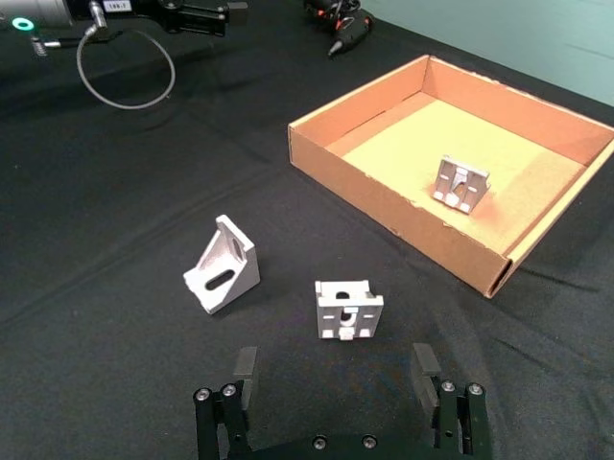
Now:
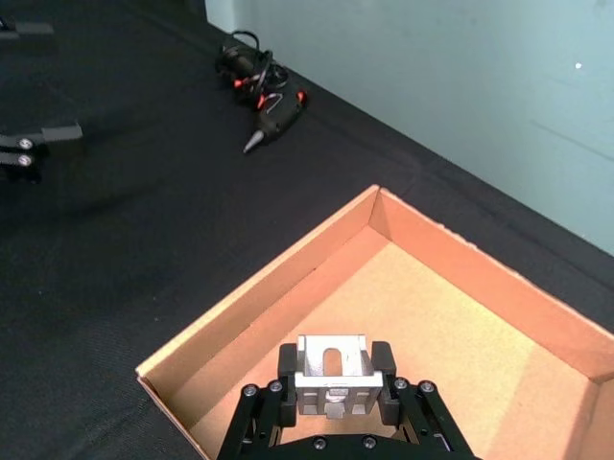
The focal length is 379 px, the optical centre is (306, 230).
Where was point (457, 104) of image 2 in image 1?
[498, 41]
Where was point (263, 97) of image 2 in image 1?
[339, 21]
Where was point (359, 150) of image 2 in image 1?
[413, 54]
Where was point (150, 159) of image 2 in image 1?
[264, 62]
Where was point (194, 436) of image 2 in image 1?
[317, 178]
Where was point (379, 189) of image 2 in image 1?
[429, 57]
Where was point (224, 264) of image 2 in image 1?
hidden
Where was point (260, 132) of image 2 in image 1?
[339, 42]
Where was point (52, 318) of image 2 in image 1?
[223, 132]
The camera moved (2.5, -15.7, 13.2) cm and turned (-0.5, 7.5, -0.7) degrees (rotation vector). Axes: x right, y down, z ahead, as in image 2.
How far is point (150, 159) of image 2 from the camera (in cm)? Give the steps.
In image 1: (264, 62)
Lens distortion: small
Without the rotation = (264, 62) rotated by (0.5, -7.5, 0.7) degrees = (215, 53)
Disparity in y = 53 − 159 = -106 px
Pixels from centre = 53 − 230 = -177 px
Depth = (focal length × move down − pixels from centre × move ahead) ÷ disparity = (379 × (-15.7) − (-177) × 13.2) ÷ (-106) = (-5950.3 − (-2336.4)) ÷ (-106) = -3613.9 ÷ (-106) = 34.1 cm
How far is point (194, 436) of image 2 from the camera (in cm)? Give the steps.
In image 1: (317, 178)
Lens distortion: small
Without the rotation = (317, 178) rotated by (0.5, -7.5, 0.7) degrees = (268, 174)
Disparity in y = 174 − 436 = -262 px
Pixels from centre = 174 − 230 = -56 px
Depth = (focal length × move down − pixels from centre × move ahead) ÷ disparity = (379 × (-15.7) − (-56) × 13.2) ÷ (-262) = (-5950.3 − (-739.2)) ÷ (-262) = -5211.1 ÷ (-262) = 19.9 cm
